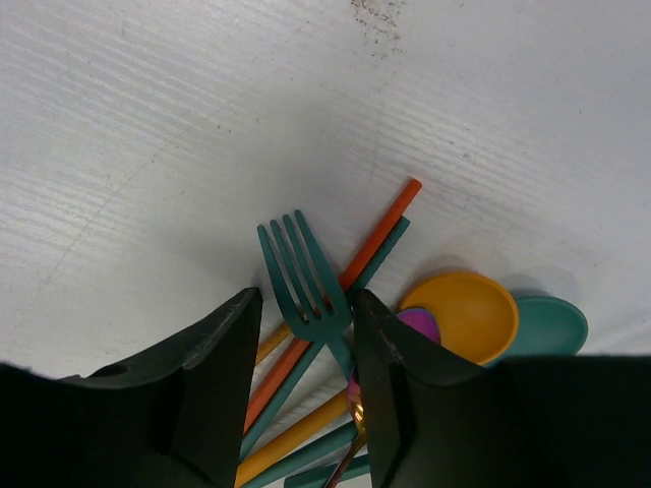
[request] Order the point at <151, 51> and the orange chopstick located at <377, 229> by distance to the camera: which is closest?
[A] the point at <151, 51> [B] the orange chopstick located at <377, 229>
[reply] A
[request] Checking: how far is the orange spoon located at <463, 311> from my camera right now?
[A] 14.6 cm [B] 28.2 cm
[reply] A
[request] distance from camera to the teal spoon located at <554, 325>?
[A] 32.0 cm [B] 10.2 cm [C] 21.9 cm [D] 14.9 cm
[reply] D
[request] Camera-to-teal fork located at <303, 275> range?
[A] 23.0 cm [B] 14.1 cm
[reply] B
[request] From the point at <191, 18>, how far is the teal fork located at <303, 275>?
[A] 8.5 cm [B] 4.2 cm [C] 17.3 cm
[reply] A
